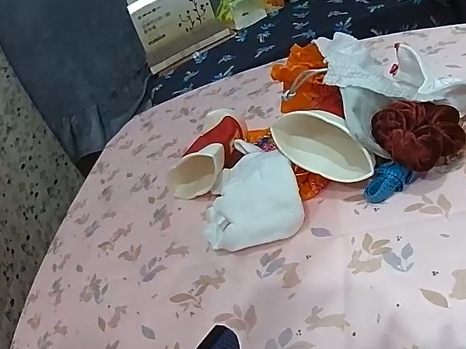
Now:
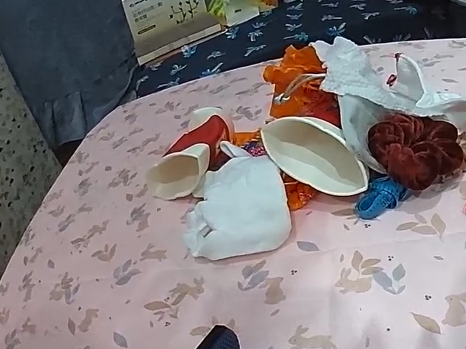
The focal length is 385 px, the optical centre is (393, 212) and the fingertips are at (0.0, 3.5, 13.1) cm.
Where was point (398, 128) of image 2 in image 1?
[399, 114]
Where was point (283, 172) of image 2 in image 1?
[294, 164]
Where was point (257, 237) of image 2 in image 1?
[272, 227]
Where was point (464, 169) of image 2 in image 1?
out of view
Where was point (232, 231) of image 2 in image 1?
[249, 223]
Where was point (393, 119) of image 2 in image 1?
[394, 107]
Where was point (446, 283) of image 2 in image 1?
[452, 259]
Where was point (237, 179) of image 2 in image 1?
[251, 174]
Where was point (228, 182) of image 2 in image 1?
[243, 178]
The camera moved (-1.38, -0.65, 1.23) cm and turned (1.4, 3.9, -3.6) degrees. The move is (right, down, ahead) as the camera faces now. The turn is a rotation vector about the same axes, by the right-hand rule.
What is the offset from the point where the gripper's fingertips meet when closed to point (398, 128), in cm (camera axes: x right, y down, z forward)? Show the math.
Same point in image 1: (399, 114)
Lens distortion: small
Without the rotation = (399, 114) rotated by (-1.4, -3.9, 3.6) degrees = (379, 124)
Parallax in x = 379 - 398 = -19 px
Pixels from centre = 379 - 393 = -14 px
Depth = (focal length × move right - pixels from centre × move ahead) / parallax = (385 × (-1.38) - (-14) × 1.23) / (-19) = (-531.3 - (-17.22)) / (-19) = -514.08 / (-19) = 27.1 cm
Right of the camera = (x - centre x) × depth / focal length = (398 - 393) × 27.1 / 385 = 0.4 cm
Down from the camera = (y - centre y) × depth / focal length = (128 - 212) × 27.1 / 385 = -5.9 cm
From the fingertips = (right, down, depth) - fingertips = (0.4, -5.9, 27.1) - (0.0, 3.5, 13.1) = (0.4, -9.4, 14.0) cm
Would the fingertips close on that exact spot? no
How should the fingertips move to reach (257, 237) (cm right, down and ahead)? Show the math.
Same point in image 1: (272, 227)
Lens distortion: too large to triangulate
Depth by eye ≈ 26.3 cm
Right of the camera ≈ -9.7 cm
Down from the camera ≈ 1.8 cm
From the fingertips = (right, down, depth) - fingertips = (-9.7, 1.8, 26.3) - (0.0, 3.5, 13.1) = (-9.7, -1.7, 13.2) cm
Would the fingertips close on that exact spot? no
